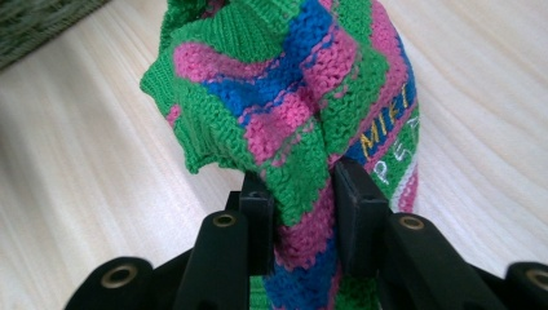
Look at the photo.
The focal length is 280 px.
Say the depth of the surface at <458, 65>. Answer: Approximately 16.8 centimetres.
Say the depth of the surface at <454, 40>. Answer: Approximately 17.2 centimetres.
Say the depth of the surface at <260, 129>. Answer: Approximately 7.6 centimetres.
